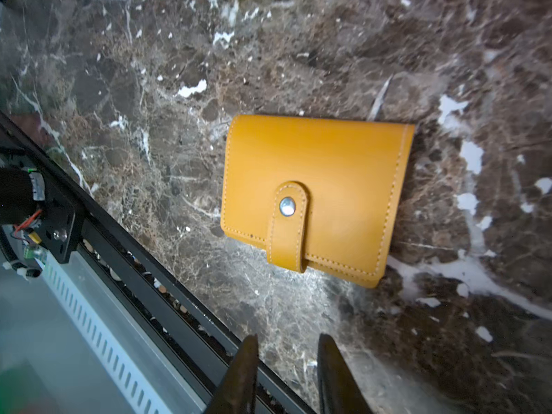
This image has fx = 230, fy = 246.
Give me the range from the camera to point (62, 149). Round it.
30 centimetres.
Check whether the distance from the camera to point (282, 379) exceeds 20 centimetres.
No.
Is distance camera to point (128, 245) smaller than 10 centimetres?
No.
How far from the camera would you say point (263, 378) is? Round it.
15 centimetres.
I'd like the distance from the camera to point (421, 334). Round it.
11 centimetres.
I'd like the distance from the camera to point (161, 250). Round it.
21 centimetres.
